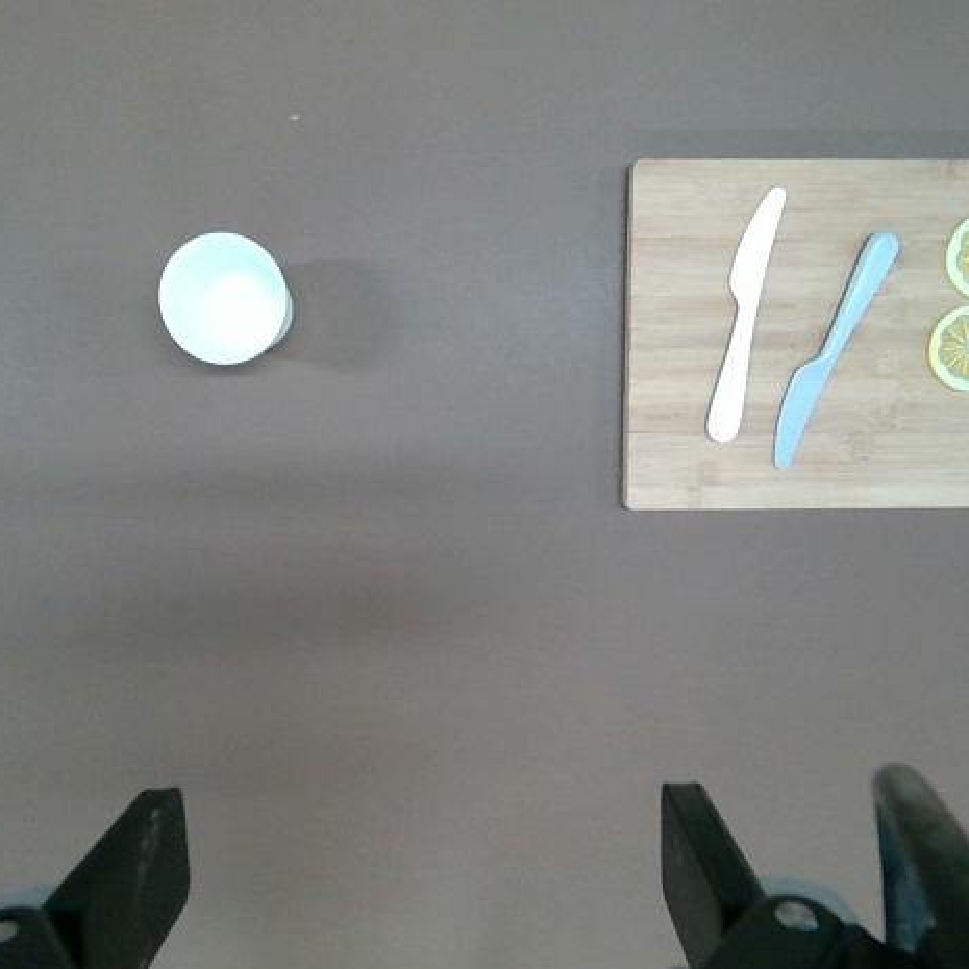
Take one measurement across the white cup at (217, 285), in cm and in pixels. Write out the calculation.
True size ≈ 8.6 cm
Opposite edges: (194, 239), (253, 358)
Apparent size = √((253 − 194)² + (358 − 239)²) = 133 px
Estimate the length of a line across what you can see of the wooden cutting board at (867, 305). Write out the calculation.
True size ≈ 23.8 cm
Opposite edges: (867, 161), (867, 507)
Apparent size = 507 − 161 = 346 px
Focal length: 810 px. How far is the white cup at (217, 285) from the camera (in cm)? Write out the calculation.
Depth = focal length × true size / apparent size = 810 × 8.6 / 133 = 52.4 cm
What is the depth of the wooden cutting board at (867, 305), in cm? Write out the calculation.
Depth = focal length × true size / apparent size = 810 × 23.8 / 346 = 55.7 cm
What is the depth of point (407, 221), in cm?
55.5
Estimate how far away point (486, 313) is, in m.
0.566
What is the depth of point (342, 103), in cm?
54.2
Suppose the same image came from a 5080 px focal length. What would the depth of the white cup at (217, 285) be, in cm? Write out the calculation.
Depth = focal length × true size / apparent size = 5080 × 8.6 / 133 = 328.5 cm
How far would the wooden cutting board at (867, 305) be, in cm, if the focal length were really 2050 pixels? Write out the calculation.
Depth = focal length × true size / apparent size = 2050 × 23.8 / 346 = 141.0 cm
